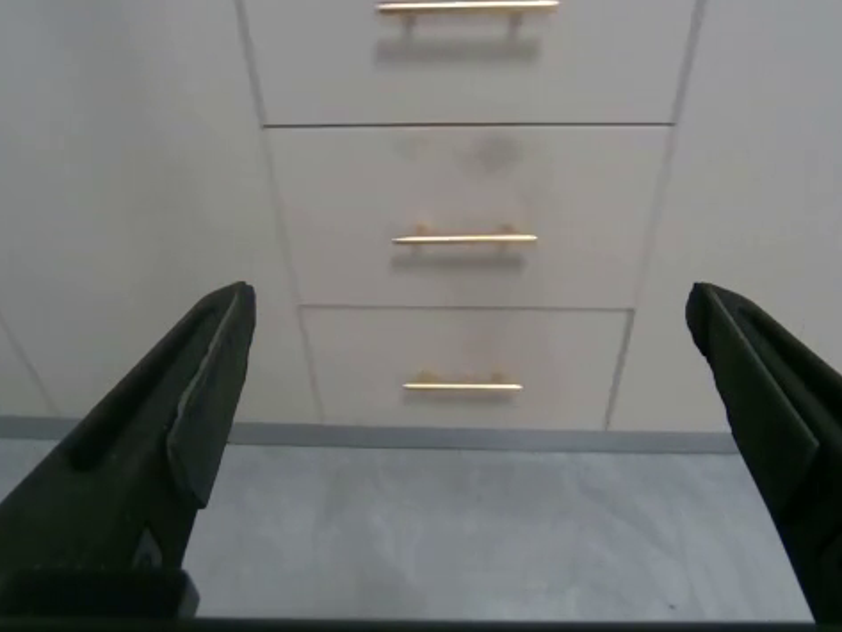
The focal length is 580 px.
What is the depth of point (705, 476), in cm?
84.3
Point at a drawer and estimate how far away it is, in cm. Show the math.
Pixel: (574, 64)
Edges: (253, 58), (682, 58)
Span in pixels = 682 - 253 = 429 px
Actual span ≈ 39.9 cm
Depth = focal length · actual span / span in pixels = 580 · 39.9 / 429 = 53.9 cm
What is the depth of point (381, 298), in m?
0.712
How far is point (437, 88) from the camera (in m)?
0.556
